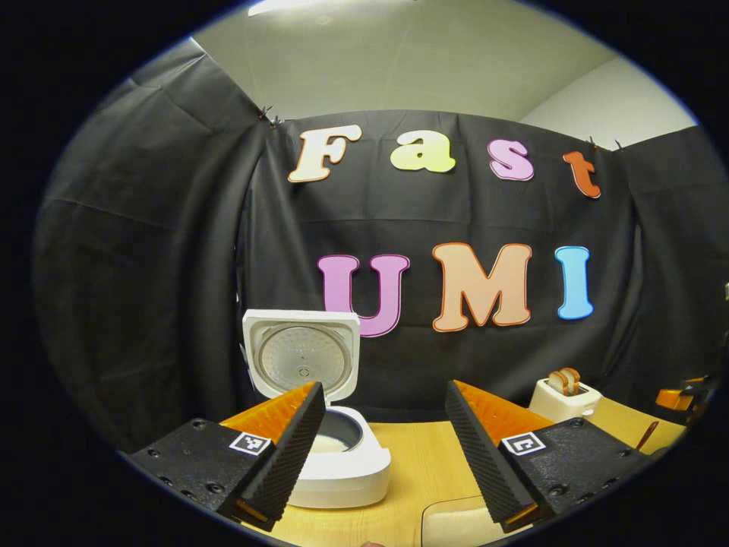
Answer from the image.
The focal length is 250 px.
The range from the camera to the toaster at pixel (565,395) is 45 cm.
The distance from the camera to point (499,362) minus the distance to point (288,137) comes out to -22 cm.
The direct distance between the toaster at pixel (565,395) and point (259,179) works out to 140 cm.
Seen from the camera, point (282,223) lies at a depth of 85 cm.
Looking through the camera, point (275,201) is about 86 cm away.
